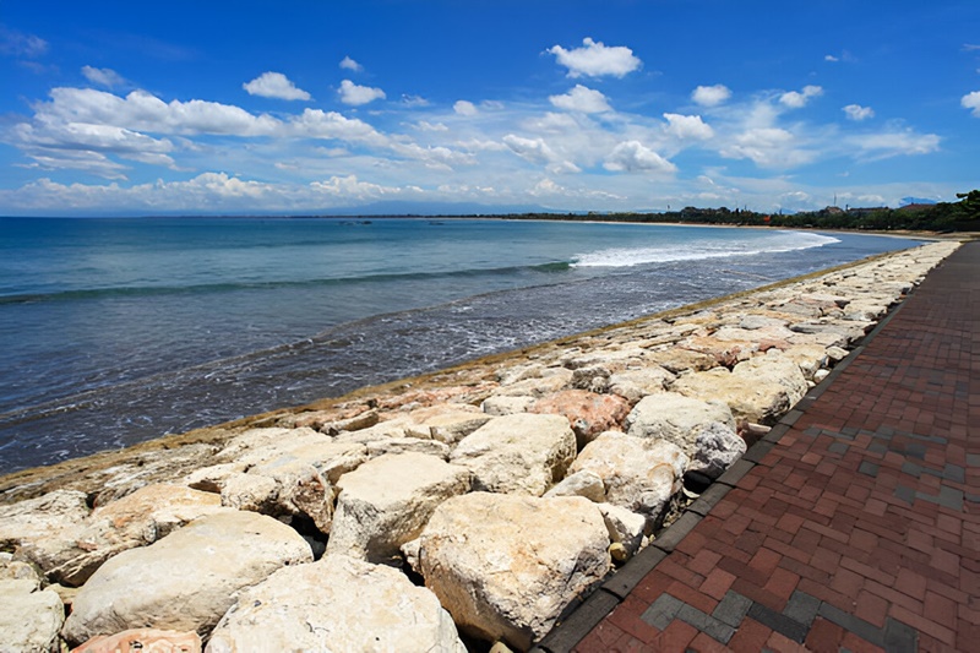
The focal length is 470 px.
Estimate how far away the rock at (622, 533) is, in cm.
271.1
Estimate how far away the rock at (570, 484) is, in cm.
303.3
